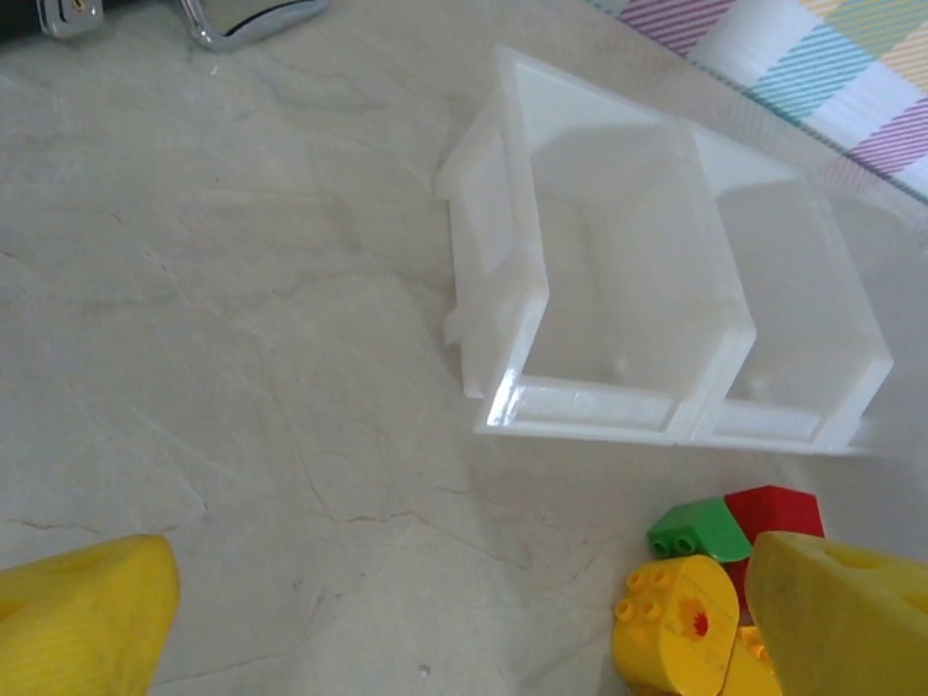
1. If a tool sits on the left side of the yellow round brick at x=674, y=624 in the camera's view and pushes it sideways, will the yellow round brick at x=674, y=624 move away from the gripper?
yes
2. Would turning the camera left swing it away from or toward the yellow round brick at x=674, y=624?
away from
